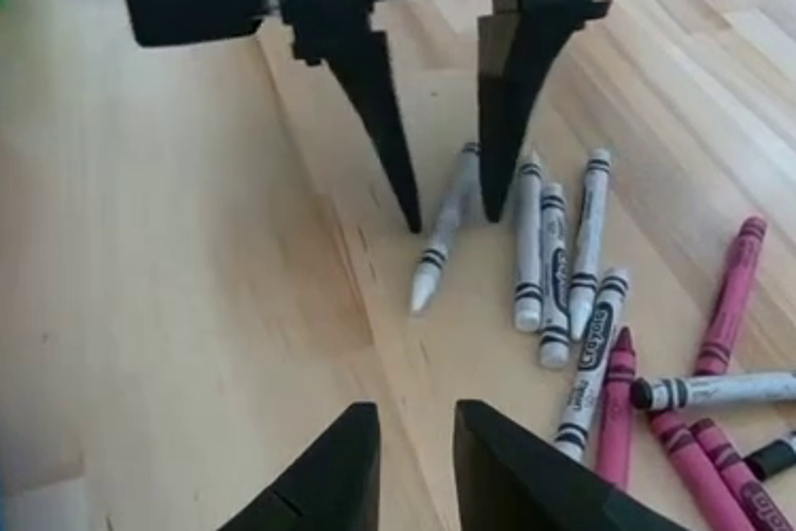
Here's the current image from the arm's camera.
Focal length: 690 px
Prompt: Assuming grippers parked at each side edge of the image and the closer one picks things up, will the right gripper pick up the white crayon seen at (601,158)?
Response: yes

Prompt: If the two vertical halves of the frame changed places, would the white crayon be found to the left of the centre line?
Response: yes

